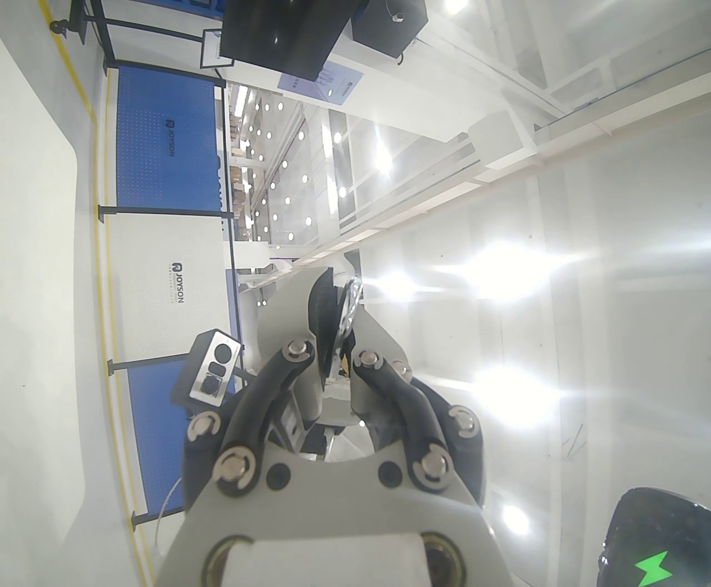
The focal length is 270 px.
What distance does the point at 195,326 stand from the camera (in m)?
2.656

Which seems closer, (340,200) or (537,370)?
(537,370)

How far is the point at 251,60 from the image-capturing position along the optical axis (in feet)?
6.599

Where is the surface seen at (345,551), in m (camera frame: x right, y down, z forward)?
(0.000, 0.050, 0.049)

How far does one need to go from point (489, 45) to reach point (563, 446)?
18.421 feet

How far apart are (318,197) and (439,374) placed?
14.129 ft

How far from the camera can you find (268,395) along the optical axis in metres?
0.079

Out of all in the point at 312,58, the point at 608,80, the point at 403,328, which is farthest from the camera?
the point at 403,328

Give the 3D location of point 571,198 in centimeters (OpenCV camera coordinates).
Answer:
(293.8, -123.3, 329.1)

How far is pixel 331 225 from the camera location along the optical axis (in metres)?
5.751

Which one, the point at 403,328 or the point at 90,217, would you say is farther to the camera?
the point at 403,328

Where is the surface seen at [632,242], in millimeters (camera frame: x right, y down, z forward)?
(3278, -582, 2795)

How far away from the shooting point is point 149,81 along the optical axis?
2474mm

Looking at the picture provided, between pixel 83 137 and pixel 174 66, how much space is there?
1.225 metres

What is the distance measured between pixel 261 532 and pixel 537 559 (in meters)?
5.820

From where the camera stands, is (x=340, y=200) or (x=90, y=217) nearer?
(x=90, y=217)

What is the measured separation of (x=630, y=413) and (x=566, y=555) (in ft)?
7.374

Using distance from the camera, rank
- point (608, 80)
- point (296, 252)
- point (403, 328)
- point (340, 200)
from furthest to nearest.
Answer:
point (296, 252)
point (340, 200)
point (403, 328)
point (608, 80)

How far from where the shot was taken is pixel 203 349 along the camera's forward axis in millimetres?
237

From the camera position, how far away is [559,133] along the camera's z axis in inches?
128.02

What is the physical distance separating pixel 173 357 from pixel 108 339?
56.2 centimetres

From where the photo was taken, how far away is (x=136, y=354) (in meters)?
2.401

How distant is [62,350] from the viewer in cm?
37.9
